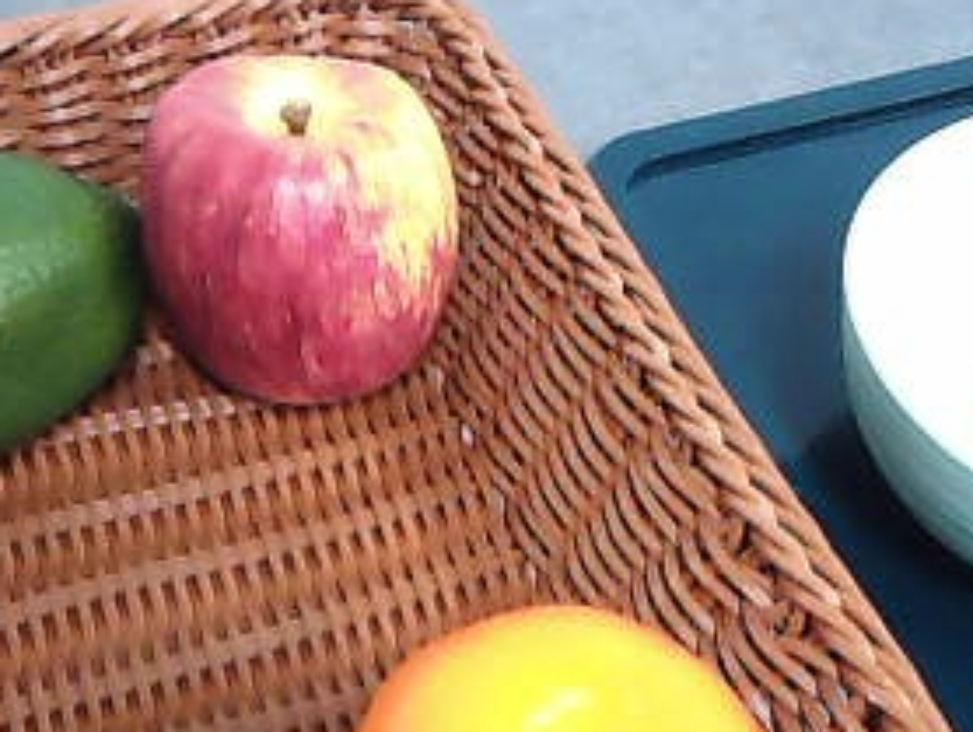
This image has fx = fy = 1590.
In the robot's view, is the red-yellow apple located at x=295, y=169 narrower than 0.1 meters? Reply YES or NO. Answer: YES
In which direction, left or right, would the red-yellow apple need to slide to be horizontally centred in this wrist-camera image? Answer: Right
